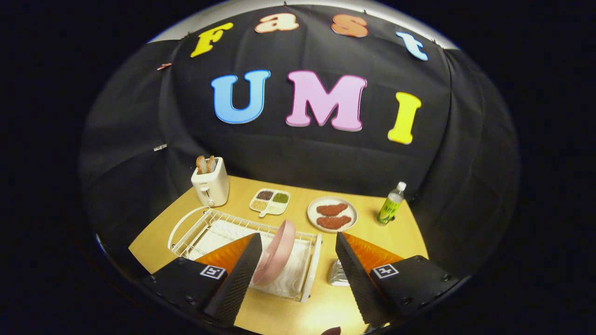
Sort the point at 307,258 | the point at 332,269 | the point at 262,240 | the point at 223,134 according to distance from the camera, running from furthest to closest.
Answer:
the point at 223,134, the point at 262,240, the point at 307,258, the point at 332,269

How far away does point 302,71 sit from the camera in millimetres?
525

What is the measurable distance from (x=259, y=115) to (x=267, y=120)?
0.169ft

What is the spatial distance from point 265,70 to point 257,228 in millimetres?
761

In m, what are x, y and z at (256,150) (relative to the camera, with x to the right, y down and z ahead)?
(-0.235, -0.135, 0.745)

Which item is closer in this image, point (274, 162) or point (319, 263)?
point (319, 263)

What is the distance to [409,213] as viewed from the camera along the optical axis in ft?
1.823

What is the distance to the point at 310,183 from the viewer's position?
81.1cm

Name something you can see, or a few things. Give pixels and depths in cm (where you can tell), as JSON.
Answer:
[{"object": "wooden counter", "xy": [409, 242], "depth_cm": 41.0}, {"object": "silvery metal basket", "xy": [337, 274], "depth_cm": 28.1}, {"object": "white toaster", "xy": [210, 187], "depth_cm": 50.2}, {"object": "pink plate", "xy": [275, 253]}, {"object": "white four-compartment dish", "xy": [270, 202], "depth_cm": 60.6}, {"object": "green-labelled bottle", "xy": [390, 204], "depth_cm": 45.6}]

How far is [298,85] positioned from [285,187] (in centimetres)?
54.5

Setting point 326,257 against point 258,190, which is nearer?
point 326,257

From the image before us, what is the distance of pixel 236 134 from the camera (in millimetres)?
708

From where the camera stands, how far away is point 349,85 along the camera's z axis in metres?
0.535

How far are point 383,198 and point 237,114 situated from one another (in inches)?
33.94

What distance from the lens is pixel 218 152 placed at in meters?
0.775

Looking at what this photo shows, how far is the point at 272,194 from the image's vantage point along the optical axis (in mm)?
654

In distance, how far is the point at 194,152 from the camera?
2.601 ft

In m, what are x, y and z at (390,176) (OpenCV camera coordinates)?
(0.484, 0.019, 0.743)
